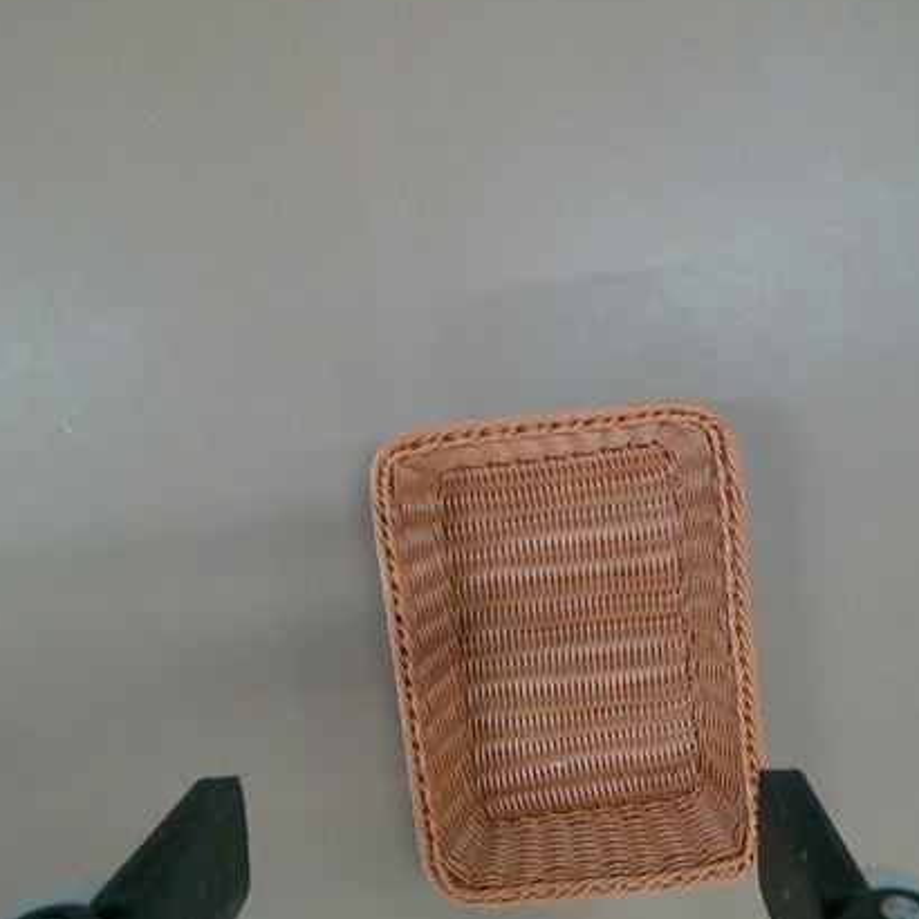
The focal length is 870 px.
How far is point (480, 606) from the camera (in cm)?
64.5
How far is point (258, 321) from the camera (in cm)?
62.6
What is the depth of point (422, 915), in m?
0.681
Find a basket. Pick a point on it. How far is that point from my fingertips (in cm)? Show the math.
Where the fingertips would meet: at (504, 787), depth: about 16.4 cm
Basket: at (563, 552), depth: about 63.8 cm
Forward = object depth - fingertip depth = 63.8 - 16.4 = 47.4 cm
Right of the fingertips: about 1.2 cm
Down from the fingertips: about -0.1 cm
Straight-line distance = sqrt(forward^2 + right^2 + down^2) = sqrt(47.4^2 + 1.2^2 + (-0.1)^2) = 47.4 cm
